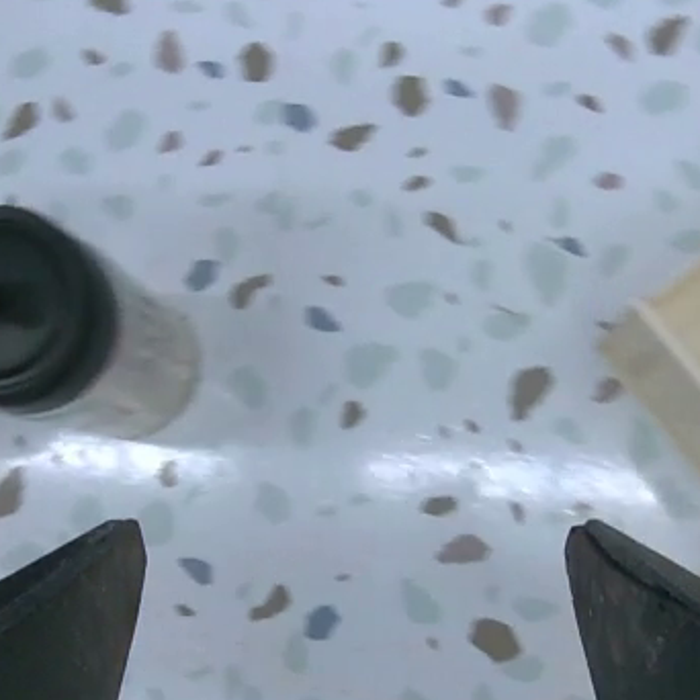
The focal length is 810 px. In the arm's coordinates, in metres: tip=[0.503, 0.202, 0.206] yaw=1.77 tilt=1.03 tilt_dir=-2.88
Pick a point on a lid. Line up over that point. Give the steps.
Lid: at (3, 305)
Going straight down, the gripper lands at: (404, 551)
Error right in the picture ≈ -0.111 m
Error up in the picture ≈ 0.069 m
Picture right, in the arm's axes = (cos(yaw), sin(yaw)) = (cos(1.77), sin(1.77)) = (-0.198, 0.980)
Picture up, in the arm's axes = (-sin(yaw), cos(yaw)) = (-0.980, -0.198)
Move = error right × picture right + error up × picture up = -0.111 × (-0.198, 0.980) + 0.069 × (-0.980, -0.198) = (-0.046, -0.122) m
New position = tip + move = (0.503, 0.202) + (-0.046, -0.122) = (0.457, 0.080) m
Length of the move = √((-0.046)² + (-0.122)²) = 0.130 m
Lined up already (within 0.02 m)? 0.130 ≥ 0.02, so no
